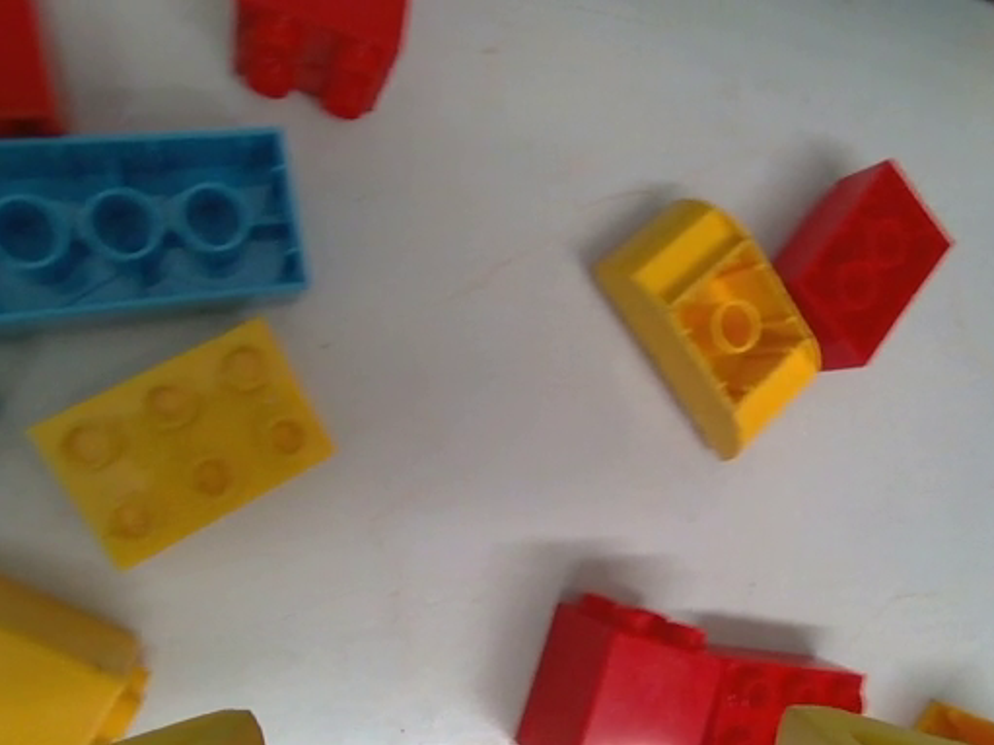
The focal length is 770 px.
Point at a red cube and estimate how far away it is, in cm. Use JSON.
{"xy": [325, 47], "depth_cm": 15.1}
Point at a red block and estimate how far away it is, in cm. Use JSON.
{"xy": [870, 242], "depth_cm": 20.4}
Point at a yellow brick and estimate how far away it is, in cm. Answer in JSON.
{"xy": [201, 434], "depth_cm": 14.9}
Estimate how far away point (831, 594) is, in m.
0.231
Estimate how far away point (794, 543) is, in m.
0.225
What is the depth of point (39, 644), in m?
0.130
